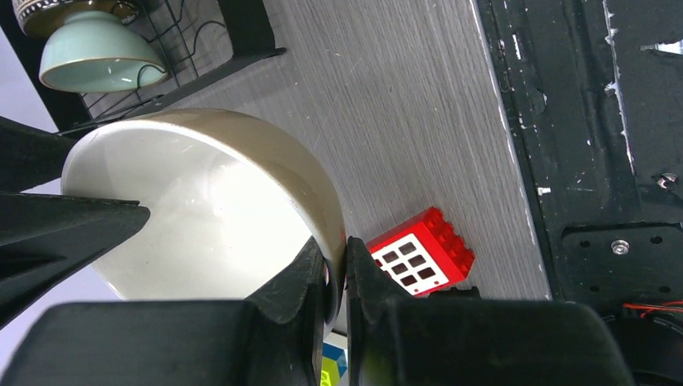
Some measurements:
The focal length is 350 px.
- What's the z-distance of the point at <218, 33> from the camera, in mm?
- I'd say 372 mm.
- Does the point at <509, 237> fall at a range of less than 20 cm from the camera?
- no
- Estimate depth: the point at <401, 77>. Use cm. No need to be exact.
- 29 cm from the camera.
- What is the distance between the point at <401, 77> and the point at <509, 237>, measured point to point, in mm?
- 163 mm
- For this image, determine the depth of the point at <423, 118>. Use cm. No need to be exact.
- It's roughly 30 cm from the lens.
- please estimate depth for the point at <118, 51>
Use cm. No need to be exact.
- 34 cm, roughly.
